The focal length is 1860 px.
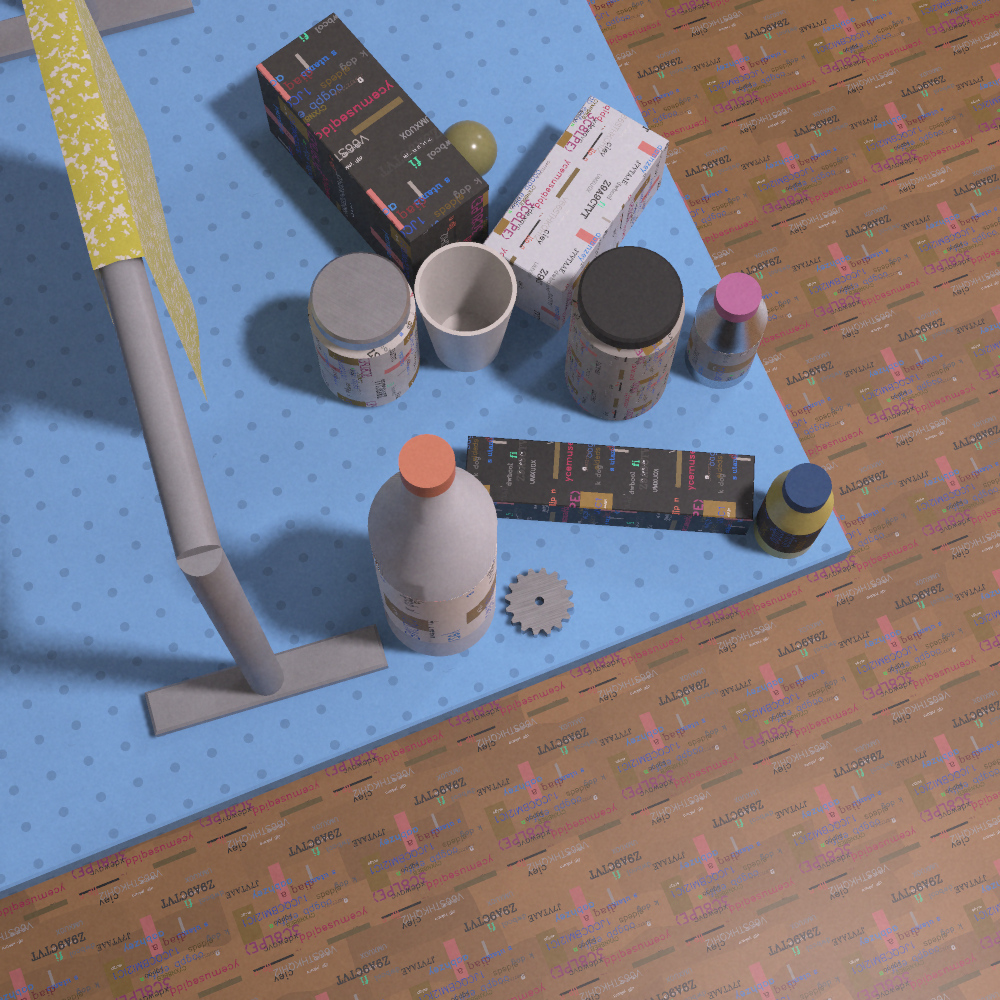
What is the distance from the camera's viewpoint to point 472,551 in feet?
3.507

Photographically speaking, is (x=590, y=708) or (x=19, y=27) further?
(x=590, y=708)

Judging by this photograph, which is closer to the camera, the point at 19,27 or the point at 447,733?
the point at 19,27

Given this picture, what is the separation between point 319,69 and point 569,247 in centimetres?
21.3

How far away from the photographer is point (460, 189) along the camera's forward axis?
1.256 m

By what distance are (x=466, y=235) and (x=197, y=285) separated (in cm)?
19.9

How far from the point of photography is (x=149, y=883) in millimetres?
2122

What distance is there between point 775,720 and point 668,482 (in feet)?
3.254

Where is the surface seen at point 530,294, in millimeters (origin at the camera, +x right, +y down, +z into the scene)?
(21, -143, 1297)

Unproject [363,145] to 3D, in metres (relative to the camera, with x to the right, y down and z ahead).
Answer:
(-0.093, -0.241, 1.266)

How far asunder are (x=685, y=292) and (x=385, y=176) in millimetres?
235

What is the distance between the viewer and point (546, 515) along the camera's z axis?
1.270 metres

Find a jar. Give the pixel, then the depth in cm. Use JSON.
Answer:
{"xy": [623, 332], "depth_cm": 117.2}

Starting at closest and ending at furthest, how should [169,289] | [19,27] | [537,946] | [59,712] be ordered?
[169,289], [59,712], [19,27], [537,946]

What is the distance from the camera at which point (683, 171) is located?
2.397 metres

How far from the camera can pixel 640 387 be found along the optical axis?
4.082 ft

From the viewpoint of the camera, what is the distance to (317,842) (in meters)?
2.137

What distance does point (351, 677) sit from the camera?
1.243 m
